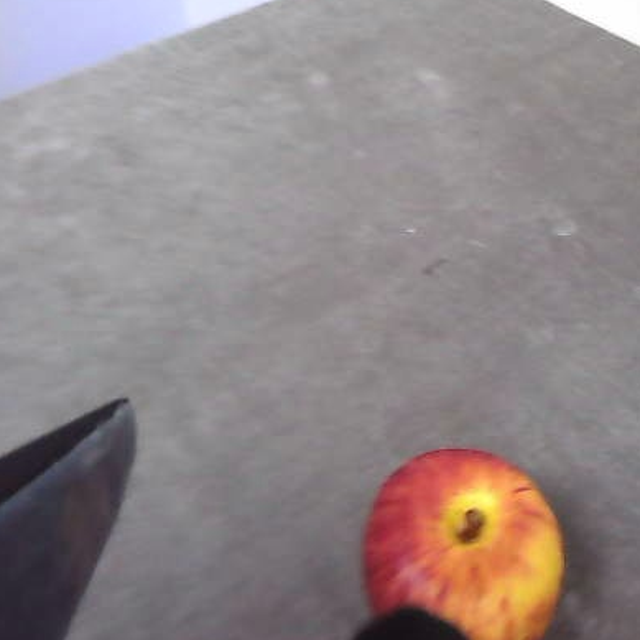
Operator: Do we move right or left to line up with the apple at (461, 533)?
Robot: Right.
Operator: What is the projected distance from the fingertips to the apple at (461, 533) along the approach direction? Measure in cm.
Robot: About 8.8 cm.
